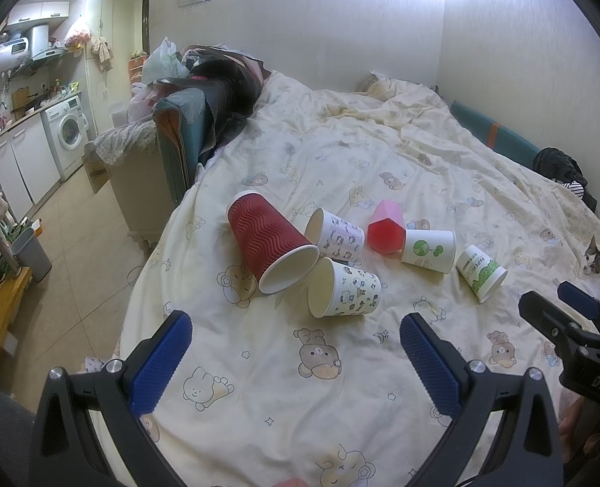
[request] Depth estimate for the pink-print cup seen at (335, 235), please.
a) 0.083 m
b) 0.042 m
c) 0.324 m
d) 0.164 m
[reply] c
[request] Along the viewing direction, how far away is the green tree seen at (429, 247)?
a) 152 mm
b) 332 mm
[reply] b
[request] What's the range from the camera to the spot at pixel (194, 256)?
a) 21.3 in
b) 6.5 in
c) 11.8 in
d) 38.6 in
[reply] c
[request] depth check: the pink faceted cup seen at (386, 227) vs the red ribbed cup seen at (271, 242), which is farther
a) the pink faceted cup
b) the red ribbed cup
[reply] a
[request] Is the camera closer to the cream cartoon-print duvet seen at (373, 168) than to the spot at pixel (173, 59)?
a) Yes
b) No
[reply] a
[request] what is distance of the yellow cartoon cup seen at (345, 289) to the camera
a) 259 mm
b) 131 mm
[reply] a
